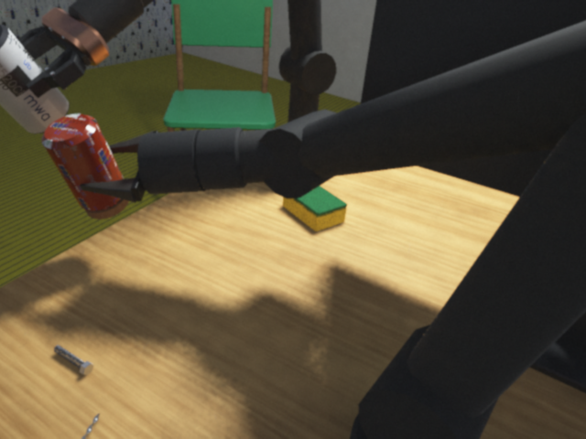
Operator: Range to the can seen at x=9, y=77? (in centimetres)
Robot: 50.1 cm
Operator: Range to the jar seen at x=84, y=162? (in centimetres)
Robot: 49.4 cm
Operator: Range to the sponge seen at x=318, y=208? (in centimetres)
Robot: 70.2 cm
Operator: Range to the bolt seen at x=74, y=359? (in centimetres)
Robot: 45.7 cm
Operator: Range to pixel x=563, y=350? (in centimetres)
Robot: 53.0 cm
